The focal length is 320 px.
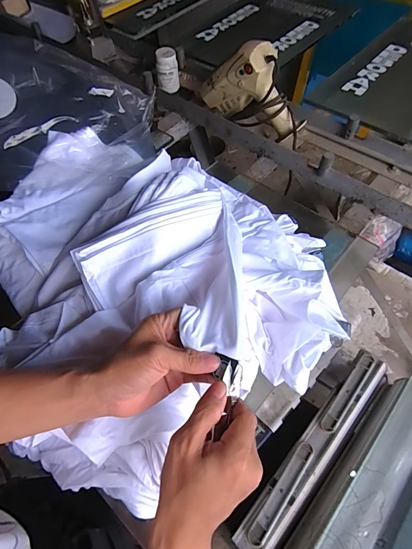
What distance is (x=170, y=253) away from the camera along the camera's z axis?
433mm

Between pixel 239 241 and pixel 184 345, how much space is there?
205 mm

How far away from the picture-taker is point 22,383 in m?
0.305

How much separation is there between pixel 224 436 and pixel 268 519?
0.655m

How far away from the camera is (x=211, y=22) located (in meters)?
1.198

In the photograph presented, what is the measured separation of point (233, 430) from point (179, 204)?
31.0 cm

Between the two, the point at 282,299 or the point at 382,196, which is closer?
the point at 282,299

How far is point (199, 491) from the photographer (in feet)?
0.826

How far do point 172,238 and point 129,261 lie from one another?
2.62 inches

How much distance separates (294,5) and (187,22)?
17.52 inches

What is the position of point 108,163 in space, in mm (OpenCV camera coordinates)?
(-186, -212, 614)

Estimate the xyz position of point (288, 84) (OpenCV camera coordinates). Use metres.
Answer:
(0.542, -1.253, 2.145)

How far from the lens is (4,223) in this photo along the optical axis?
53.2cm

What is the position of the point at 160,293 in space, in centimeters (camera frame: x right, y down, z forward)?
(-5.8, 2.5, 40.3)

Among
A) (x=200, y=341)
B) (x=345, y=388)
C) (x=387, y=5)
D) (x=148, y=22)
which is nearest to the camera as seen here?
(x=200, y=341)

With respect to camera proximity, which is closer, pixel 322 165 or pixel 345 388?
pixel 322 165

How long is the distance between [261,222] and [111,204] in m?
0.257

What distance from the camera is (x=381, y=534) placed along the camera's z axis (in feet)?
1.267

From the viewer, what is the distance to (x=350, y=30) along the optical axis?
5.967 feet

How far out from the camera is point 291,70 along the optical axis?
6.787ft

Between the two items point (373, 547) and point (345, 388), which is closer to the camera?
point (373, 547)

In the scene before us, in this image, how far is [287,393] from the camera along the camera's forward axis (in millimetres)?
930

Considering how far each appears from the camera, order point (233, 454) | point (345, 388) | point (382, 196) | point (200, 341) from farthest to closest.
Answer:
point (345, 388) → point (382, 196) → point (200, 341) → point (233, 454)
